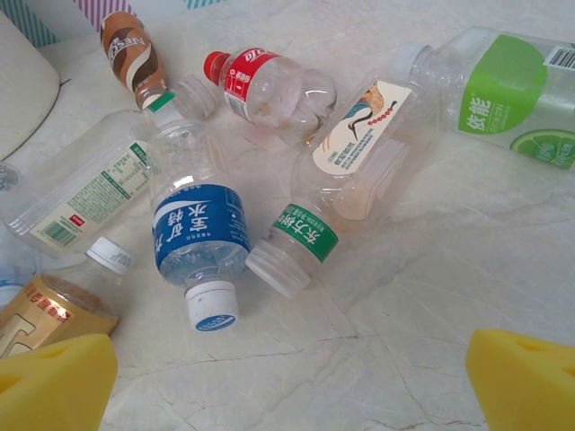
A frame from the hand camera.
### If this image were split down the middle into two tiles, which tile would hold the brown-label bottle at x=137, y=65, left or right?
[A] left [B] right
[A]

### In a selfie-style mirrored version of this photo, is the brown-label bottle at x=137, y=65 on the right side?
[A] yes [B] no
[A]

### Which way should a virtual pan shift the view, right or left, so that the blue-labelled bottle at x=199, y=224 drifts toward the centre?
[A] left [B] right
[A]

